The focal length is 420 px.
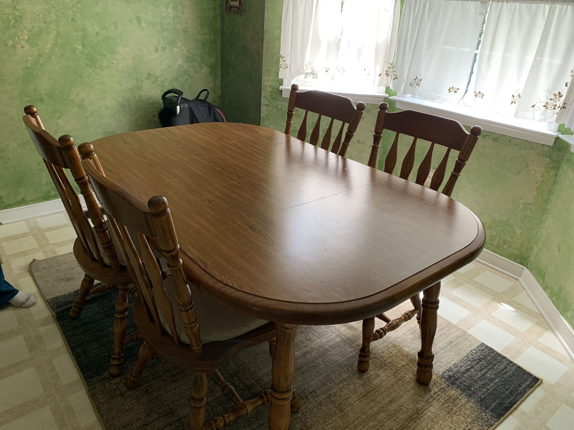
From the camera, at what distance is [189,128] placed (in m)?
2.23

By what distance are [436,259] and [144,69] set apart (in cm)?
252

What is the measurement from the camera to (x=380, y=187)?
5.39 feet

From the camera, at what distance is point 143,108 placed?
120 inches

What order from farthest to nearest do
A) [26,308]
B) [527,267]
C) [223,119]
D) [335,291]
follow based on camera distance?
1. [223,119]
2. [527,267]
3. [26,308]
4. [335,291]

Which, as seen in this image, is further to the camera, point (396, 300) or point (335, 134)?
point (335, 134)

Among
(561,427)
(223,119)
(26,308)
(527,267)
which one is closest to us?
(561,427)

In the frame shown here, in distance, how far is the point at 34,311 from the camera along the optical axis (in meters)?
2.03

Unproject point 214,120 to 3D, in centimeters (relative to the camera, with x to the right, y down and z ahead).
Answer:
(-52, -68, 305)

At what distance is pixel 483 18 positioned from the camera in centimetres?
245

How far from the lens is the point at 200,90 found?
325 centimetres

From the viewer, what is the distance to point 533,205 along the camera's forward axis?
2.45 m

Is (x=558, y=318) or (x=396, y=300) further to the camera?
(x=558, y=318)

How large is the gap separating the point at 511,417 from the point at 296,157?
1.36 meters

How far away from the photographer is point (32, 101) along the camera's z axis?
262 centimetres

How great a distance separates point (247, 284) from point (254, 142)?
3.91 feet

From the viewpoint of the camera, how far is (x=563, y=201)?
2.24m

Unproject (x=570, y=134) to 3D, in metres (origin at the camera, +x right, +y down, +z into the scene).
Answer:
(1.50, -0.42, 2.24)

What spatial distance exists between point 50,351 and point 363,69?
8.40 feet

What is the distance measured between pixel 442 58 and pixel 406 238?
1.86m

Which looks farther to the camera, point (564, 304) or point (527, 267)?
point (527, 267)

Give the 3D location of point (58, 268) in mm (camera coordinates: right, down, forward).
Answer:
(-1264, 293, 2344)

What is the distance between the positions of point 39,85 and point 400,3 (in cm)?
239
